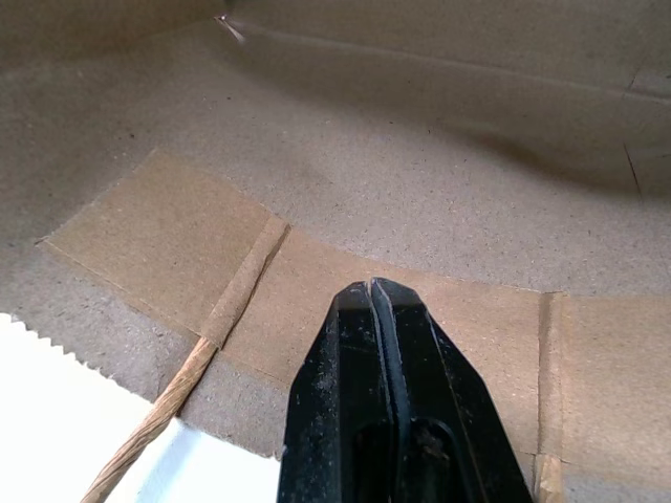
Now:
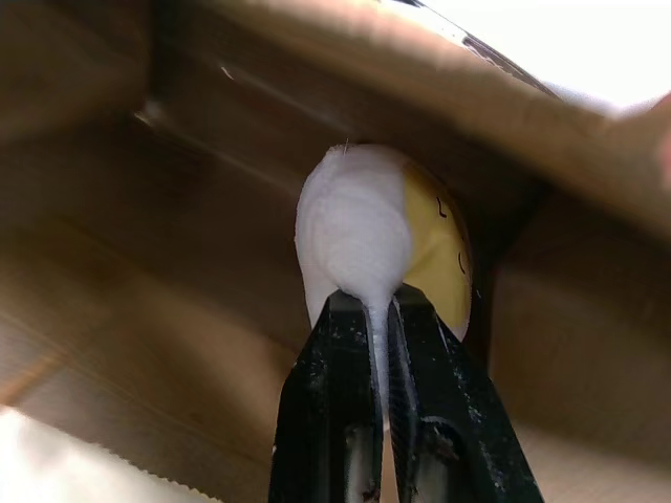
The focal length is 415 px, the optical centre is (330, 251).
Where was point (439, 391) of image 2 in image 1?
on the gripper
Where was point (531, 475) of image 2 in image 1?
on the gripper
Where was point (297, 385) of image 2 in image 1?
on the gripper
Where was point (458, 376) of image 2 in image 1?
on the gripper
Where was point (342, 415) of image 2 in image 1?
on the gripper
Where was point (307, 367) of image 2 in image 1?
on the gripper
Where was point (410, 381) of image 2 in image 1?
on the gripper
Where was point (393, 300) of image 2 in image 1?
on the gripper
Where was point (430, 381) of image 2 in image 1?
on the gripper
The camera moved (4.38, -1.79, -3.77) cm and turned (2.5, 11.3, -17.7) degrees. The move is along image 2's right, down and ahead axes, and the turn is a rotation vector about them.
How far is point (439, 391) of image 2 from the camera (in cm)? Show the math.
Same point in image 1: it moves with the camera, so can't triangulate
Depth by eye ≈ 6.4 cm
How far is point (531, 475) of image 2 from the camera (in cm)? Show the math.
Same point in image 1: it moves with the camera, so can't triangulate
Depth by eye ≈ 5.3 cm
